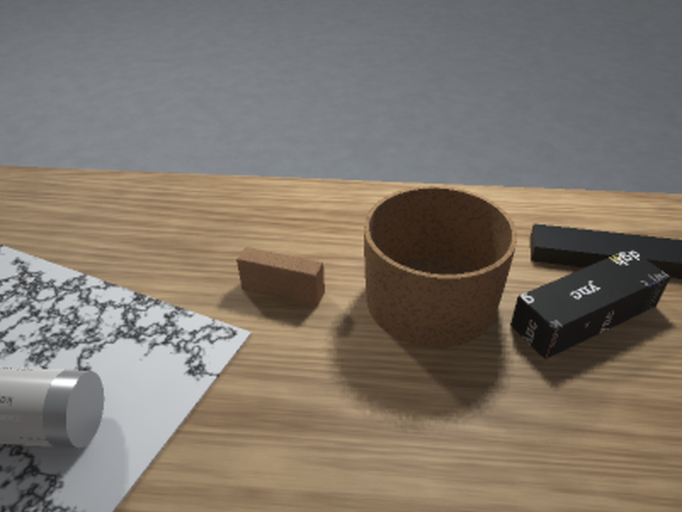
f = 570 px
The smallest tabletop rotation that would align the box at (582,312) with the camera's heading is 64 degrees.
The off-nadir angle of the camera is 50 degrees.
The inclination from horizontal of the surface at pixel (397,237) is 88 degrees.
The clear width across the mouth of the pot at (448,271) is 0.108 meters.
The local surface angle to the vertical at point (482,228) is 2 degrees.
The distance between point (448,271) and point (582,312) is 0.123 meters.
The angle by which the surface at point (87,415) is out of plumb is 0 degrees.
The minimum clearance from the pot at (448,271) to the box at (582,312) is 0.012 meters.
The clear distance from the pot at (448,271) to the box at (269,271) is 0.034 meters.
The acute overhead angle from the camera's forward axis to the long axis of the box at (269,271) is 71 degrees.
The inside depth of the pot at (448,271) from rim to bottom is 0.073 meters.
